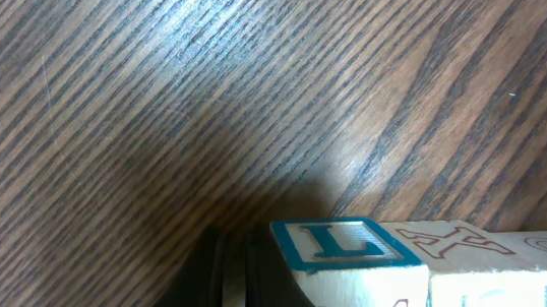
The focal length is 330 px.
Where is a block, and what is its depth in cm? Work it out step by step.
Pixel: (356, 269)
Edge pixels: (285, 261), (421, 262)
Apparent size = sqrt((421 - 285)**2 + (262 - 261)**2) = 136 px
Actual size ~ 3.0 cm
Distance from the camera = focal length * actual size / apparent size = 330 * 3.0 / 136 = 7.3 cm
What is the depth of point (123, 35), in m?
0.092
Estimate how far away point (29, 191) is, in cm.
9.5
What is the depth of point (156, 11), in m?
0.092
